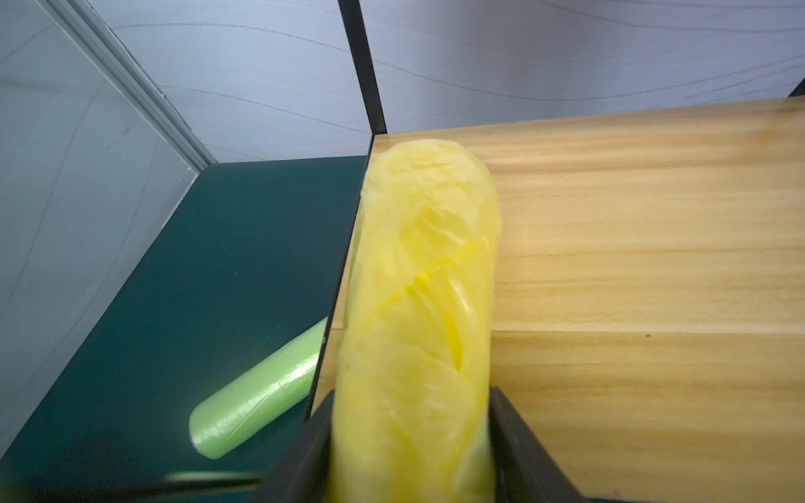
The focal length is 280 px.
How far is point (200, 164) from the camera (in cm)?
55.1
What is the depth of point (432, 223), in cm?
9.2
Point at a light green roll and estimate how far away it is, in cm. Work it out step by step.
Location: (250, 402)
Edges: (251, 368), (281, 413)
Size in pixels = sqrt((281 - 251)^2 + (413 - 368)^2) = 54 px
Actual size ≈ 5.0 cm
Distance = focal length * actual size / size in pixels = 280 * 5.0 / 54 = 25.9 cm
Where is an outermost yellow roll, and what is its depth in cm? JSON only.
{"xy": [412, 447], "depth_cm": 6.4}
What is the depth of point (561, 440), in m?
0.104
